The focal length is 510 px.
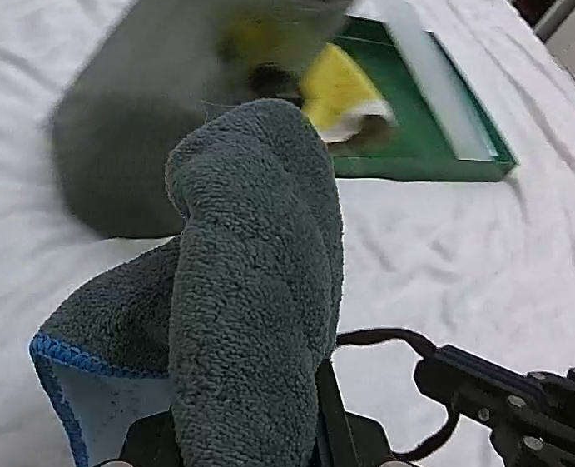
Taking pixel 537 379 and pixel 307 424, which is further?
pixel 537 379

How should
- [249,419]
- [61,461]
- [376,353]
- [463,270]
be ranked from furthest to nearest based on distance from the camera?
1. [463,270]
2. [376,353]
3. [61,461]
4. [249,419]

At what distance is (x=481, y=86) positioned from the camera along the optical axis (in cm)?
60.7

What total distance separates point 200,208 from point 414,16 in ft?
1.936

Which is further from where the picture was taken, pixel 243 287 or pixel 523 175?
pixel 523 175

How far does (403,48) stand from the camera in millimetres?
560

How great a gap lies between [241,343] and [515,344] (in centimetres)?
36.4

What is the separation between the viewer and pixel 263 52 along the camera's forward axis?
0.221 metres

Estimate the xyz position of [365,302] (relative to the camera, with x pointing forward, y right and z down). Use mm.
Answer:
(347, 54, 47)

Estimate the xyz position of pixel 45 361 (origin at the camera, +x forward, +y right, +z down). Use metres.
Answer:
(0.110, -0.058, 0.031)

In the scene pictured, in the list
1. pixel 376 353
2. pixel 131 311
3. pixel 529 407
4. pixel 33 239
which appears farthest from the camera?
pixel 376 353

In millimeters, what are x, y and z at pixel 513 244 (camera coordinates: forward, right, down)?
(460, 219, 9)

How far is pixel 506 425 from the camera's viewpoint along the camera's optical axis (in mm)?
146

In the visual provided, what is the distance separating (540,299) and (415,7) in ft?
1.476

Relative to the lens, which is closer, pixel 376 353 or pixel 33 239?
pixel 33 239

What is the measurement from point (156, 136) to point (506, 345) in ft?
1.017

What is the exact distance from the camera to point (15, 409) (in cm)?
21.4

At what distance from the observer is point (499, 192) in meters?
0.497

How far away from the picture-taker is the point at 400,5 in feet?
2.031

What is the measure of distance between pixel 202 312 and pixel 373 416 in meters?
0.238

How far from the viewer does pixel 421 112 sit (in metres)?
0.520

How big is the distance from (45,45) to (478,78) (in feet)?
1.694

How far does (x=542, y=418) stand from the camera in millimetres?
141
